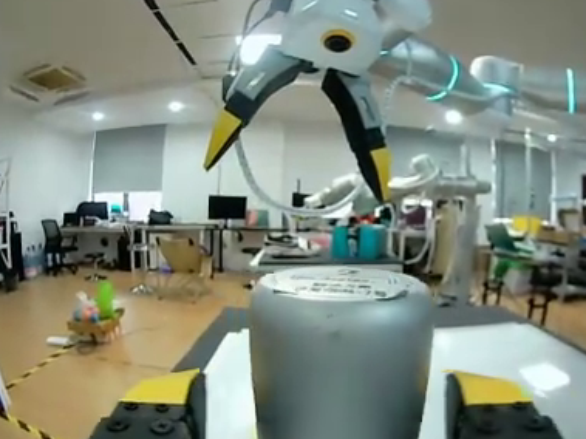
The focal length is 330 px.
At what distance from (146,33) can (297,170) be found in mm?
3219

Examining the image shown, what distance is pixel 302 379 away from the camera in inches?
2.69

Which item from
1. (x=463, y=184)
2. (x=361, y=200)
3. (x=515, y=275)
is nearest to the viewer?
(x=361, y=200)

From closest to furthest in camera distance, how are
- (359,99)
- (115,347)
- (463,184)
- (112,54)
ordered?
(359,99) → (463,184) → (115,347) → (112,54)

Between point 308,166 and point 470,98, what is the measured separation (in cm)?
470.1

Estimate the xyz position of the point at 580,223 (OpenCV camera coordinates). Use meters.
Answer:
(3.541, -0.005, 2.911)

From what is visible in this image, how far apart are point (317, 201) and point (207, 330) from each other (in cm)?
123.6

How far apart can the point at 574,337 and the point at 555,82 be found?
2.660 meters

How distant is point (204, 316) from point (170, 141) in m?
3.335

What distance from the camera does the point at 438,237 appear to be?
4150 mm

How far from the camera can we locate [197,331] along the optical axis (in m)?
2.548

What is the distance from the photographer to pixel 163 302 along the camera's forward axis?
3.307 metres

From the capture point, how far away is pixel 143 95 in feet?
13.196

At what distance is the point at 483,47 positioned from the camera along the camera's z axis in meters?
2.434

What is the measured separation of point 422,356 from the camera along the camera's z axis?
0.073 m

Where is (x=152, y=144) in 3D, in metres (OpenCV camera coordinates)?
(-2.385, -1.266, 5.069)

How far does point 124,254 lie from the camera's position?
4706mm

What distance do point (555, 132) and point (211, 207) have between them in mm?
5498

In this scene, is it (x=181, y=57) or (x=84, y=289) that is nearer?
(x=181, y=57)

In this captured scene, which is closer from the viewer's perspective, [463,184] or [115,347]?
[463,184]

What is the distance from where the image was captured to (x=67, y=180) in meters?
4.669

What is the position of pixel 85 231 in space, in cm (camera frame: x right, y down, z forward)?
(-334.3, 14.0, 450.3)

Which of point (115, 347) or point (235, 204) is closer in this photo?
point (115, 347)
